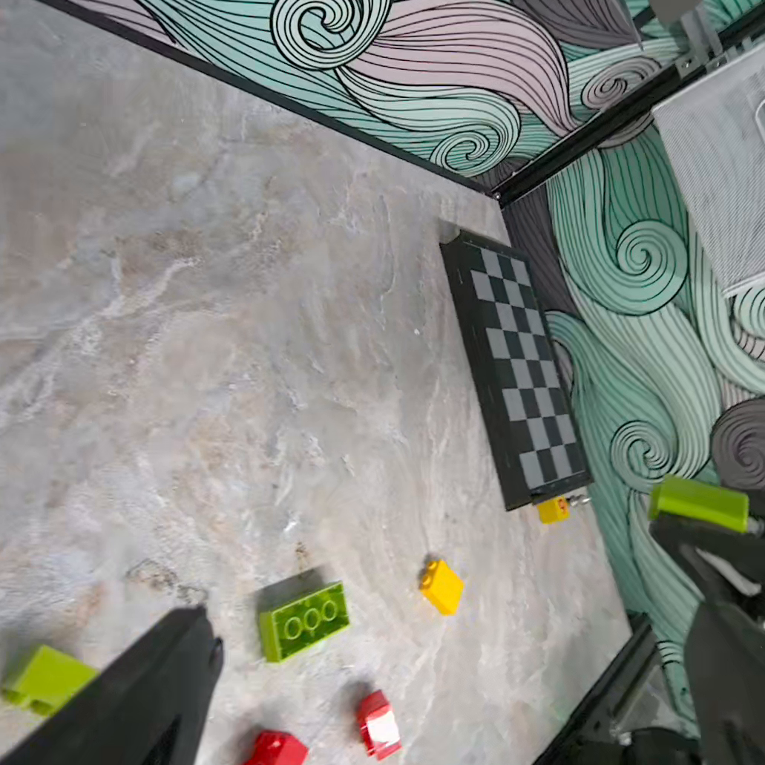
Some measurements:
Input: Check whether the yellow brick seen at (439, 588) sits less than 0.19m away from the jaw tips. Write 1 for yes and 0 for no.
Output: 0
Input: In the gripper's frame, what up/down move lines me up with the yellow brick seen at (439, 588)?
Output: down by 0.331m
